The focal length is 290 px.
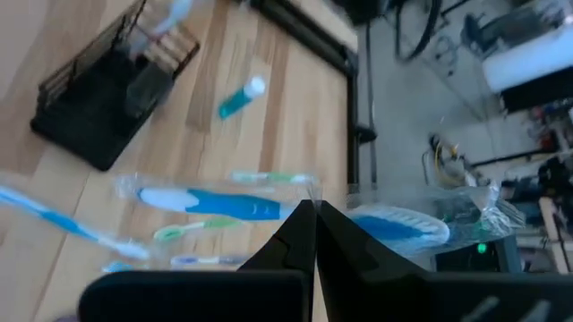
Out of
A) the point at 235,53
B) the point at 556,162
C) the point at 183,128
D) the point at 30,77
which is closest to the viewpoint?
the point at 30,77

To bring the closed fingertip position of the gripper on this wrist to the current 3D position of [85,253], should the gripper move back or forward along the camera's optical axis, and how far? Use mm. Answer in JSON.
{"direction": "forward", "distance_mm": 187}

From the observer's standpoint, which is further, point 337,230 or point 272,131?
point 272,131

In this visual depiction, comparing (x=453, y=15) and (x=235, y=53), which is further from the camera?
(x=453, y=15)

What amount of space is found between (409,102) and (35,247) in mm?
3378

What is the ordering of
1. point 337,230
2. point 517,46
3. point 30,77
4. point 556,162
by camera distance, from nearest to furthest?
1. point 337,230
2. point 30,77
3. point 556,162
4. point 517,46

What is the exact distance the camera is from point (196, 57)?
444mm

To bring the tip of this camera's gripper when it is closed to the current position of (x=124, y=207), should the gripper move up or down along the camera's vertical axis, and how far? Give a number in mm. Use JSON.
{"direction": "down", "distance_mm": 34}

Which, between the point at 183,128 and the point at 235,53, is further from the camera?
the point at 235,53

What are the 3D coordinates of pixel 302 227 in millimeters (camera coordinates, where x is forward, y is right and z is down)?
(80, 4, 18)

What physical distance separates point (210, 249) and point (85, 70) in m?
0.26

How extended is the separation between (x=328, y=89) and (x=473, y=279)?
0.65m

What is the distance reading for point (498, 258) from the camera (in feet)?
7.72

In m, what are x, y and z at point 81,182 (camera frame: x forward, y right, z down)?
(0.309, -0.219, 0.021)

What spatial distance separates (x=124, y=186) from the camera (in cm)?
33.6

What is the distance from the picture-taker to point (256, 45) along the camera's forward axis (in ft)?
1.76

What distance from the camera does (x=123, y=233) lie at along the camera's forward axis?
1.057 feet

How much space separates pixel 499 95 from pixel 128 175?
5.94 metres

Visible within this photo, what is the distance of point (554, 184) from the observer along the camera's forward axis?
269.2 cm

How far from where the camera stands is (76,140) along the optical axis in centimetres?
28.9

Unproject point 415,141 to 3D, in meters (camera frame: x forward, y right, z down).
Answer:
(3.020, 1.350, -0.214)

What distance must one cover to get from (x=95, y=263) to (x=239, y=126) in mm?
264

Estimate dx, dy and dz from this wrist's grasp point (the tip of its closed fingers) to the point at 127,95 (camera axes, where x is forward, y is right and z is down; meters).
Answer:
(0.167, -0.162, -0.083)

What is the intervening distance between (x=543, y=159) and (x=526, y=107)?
1.90 m

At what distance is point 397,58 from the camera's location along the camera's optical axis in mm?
3229

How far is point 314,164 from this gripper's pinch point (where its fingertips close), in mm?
458

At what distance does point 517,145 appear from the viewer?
4566 mm
